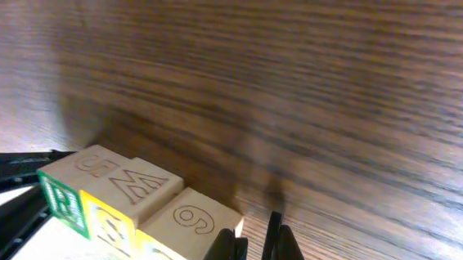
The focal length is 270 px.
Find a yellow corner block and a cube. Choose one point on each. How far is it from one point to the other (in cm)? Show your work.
Yellow corner block: at (110, 226), depth ~ 10.5 cm
Cube: at (132, 192), depth ~ 10.7 cm
Difference in the image plane ~ 1.5 cm
Depth difference = 10.7 - 10.5 = 0.2 cm
Straight-line distance = sqrt(difference in the image plane**2 + depth difference**2) = sqrt(1.5**2 + 0.2**2) = 1.5 cm
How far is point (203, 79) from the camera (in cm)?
9.4
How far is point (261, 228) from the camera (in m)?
0.11
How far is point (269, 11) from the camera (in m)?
0.07
